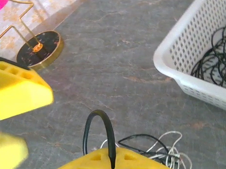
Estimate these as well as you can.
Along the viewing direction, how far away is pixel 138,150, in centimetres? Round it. 33
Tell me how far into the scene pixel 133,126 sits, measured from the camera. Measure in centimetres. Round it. 36
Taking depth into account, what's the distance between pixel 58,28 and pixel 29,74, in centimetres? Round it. 52
